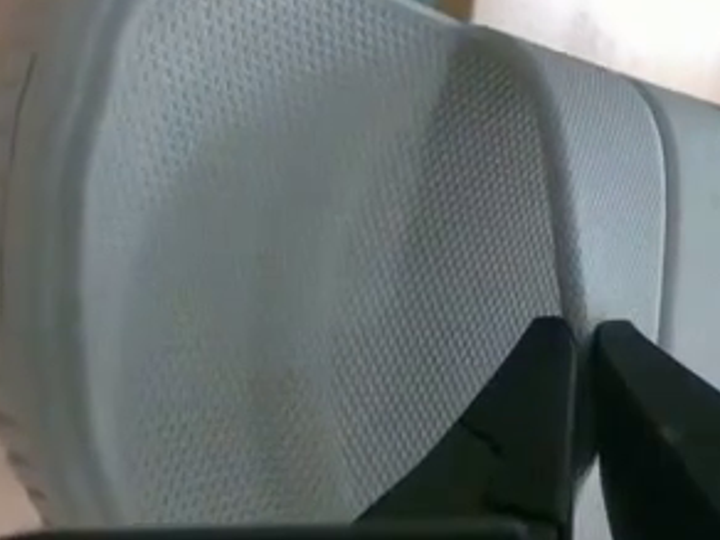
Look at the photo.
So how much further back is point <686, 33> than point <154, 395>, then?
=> 127 mm
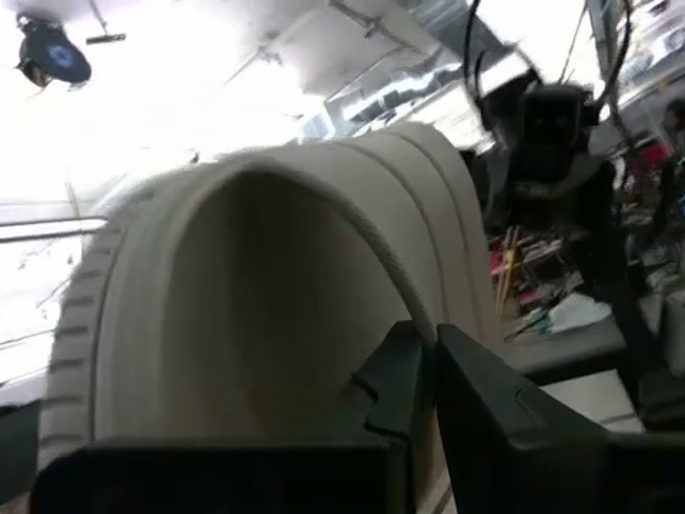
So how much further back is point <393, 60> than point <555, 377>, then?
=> 3094 mm
